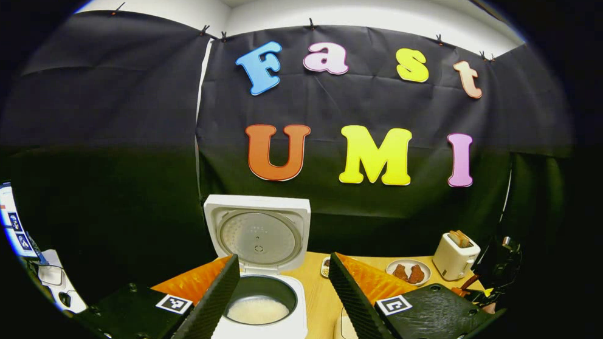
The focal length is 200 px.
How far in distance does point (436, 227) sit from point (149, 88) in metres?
1.562

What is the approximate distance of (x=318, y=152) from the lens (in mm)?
856

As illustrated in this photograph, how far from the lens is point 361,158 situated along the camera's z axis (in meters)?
0.831

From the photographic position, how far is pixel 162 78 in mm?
636

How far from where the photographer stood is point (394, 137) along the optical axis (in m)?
0.791

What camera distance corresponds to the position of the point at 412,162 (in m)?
0.782

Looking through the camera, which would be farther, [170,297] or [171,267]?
[171,267]

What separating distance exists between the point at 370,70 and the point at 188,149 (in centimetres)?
98.8

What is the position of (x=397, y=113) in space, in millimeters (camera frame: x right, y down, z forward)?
(437, -291, 773)

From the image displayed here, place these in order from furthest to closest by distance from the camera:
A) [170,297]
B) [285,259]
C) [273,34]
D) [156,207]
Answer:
[273,34] → [156,207] → [285,259] → [170,297]

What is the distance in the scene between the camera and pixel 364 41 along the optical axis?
2.420 feet

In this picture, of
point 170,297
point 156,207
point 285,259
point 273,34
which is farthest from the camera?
point 273,34

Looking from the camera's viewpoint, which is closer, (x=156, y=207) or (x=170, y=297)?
(x=170, y=297)

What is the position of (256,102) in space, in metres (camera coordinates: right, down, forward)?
(-0.212, -0.367, 0.870)

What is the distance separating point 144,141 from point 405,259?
124.2 cm

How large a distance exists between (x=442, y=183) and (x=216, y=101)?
121.4cm

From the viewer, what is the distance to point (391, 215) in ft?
2.686

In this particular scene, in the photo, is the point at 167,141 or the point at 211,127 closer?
the point at 167,141

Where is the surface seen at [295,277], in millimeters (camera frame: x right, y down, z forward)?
(-16, 429, 583)

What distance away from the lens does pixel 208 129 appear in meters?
0.897

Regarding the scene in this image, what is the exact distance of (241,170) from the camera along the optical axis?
90.4 centimetres

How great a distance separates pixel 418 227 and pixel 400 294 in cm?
92.6

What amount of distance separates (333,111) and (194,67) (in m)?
0.776
